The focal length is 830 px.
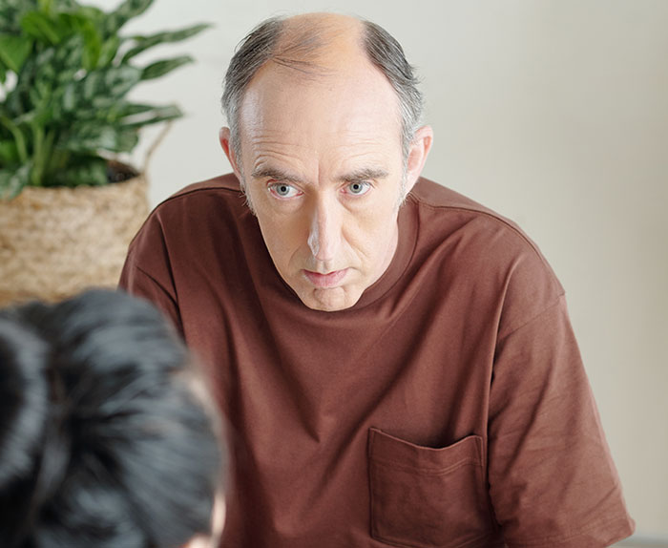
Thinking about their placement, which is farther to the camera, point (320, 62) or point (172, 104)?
point (172, 104)

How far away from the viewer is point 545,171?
204cm

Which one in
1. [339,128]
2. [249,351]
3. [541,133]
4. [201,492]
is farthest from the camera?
[541,133]

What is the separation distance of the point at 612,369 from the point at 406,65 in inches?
48.8

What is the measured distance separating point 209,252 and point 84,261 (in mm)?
945

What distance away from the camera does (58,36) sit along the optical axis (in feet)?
6.98

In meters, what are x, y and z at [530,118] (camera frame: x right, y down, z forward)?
(0.48, -0.38, 2.01)

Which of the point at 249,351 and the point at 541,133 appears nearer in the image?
the point at 249,351

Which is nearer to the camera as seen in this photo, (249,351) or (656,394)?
(249,351)

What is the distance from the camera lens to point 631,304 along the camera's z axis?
207cm

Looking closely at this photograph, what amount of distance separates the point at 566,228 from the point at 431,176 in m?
0.36

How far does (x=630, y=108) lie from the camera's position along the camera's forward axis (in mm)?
1923

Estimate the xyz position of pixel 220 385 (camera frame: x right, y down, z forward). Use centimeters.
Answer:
(-19, 18, 136)

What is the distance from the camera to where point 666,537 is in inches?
86.0

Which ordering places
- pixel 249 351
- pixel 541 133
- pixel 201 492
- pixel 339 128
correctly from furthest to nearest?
pixel 541 133 → pixel 249 351 → pixel 339 128 → pixel 201 492

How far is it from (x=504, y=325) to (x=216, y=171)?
52.8 inches

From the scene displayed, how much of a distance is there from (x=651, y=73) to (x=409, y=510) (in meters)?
1.17

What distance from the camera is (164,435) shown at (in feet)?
1.89

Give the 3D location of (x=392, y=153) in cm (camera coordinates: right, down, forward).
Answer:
(9, -18, 120)

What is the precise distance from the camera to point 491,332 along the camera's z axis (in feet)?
4.13

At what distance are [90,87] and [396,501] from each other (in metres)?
1.37

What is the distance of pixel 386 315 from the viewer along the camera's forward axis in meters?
1.31

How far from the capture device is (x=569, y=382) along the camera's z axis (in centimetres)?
126
